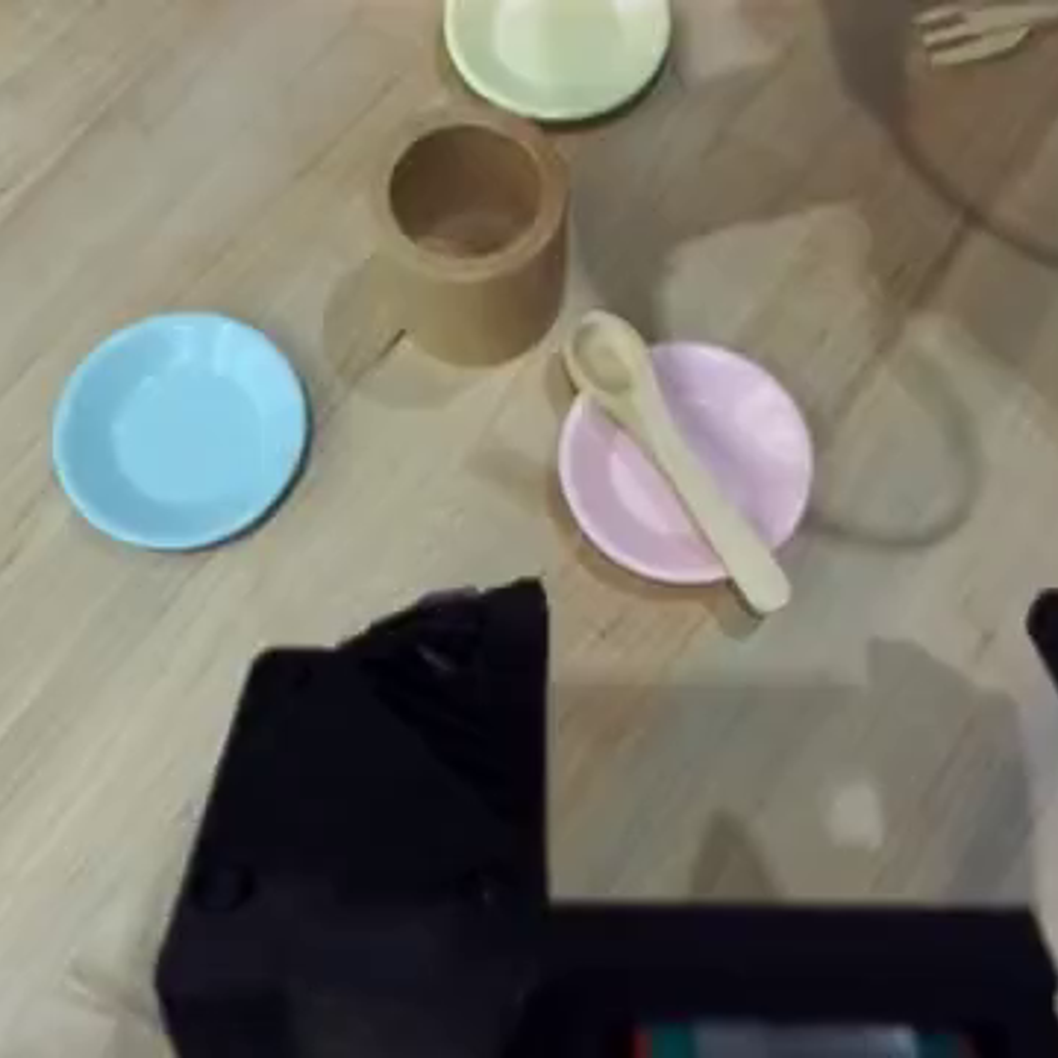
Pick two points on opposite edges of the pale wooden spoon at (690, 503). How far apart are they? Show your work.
Real span ≈ 10.8 cm
Endpoints: (580, 321), (758, 615)
Span in the image = √((758 − 580)² + (615 − 321)²) = 344 px
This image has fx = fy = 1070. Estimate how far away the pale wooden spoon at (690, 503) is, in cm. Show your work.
Depth = focal length × real span / span in the image = 1070 × 10.8 / 344 = 33.6 cm
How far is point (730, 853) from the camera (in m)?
0.314
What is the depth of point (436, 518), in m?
0.340
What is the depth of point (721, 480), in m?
0.340
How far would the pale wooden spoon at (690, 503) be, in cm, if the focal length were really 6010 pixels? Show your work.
Depth = focal length × real span / span in the image = 6010 × 10.8 / 344 = 188.7 cm
